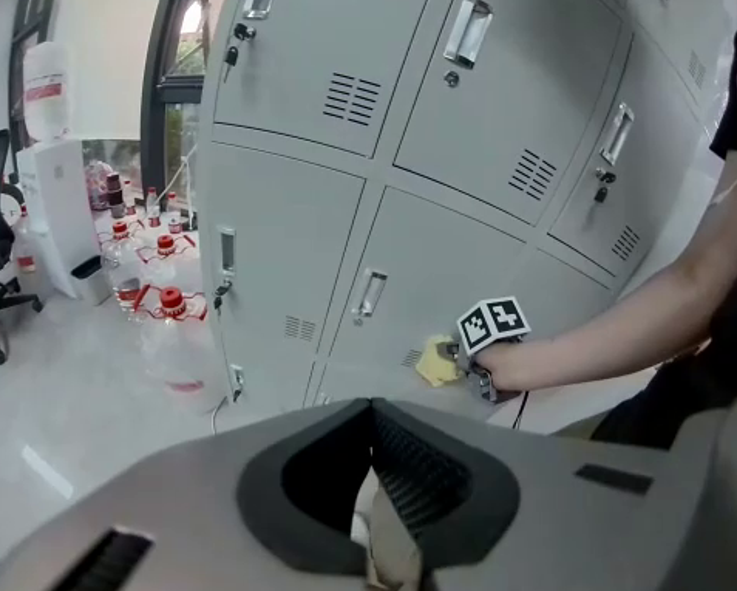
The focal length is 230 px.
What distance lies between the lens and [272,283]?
448 mm

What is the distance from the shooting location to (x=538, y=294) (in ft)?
1.39

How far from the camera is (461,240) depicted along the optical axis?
1.215 feet

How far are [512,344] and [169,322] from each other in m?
0.81

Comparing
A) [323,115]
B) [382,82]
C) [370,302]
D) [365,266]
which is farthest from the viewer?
[370,302]

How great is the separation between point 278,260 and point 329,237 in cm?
11.2

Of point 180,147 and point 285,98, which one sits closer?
point 285,98

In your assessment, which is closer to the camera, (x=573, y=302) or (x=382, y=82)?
(x=382, y=82)

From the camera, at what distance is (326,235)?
381 millimetres

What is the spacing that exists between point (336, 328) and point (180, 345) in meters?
0.48

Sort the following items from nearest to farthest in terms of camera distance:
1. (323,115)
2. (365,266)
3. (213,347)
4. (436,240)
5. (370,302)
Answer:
(323,115), (436,240), (365,266), (370,302), (213,347)

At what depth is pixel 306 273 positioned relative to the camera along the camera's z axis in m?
0.43

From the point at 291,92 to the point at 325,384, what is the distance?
67.2cm

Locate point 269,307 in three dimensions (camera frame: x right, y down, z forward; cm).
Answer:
(-21.5, 2.6, 48.4)

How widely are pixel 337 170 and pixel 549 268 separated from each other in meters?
0.42

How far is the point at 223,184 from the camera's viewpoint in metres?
0.33

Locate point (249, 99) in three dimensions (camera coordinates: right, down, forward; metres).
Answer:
(-0.174, -0.285, 0.254)

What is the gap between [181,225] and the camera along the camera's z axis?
3.020ft

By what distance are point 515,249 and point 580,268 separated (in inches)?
6.74

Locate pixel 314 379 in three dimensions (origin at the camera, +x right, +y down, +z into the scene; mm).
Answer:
(-153, 242, 637)

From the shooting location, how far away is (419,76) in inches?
9.22

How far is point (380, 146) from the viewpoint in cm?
29.5

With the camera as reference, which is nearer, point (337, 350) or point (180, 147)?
point (337, 350)
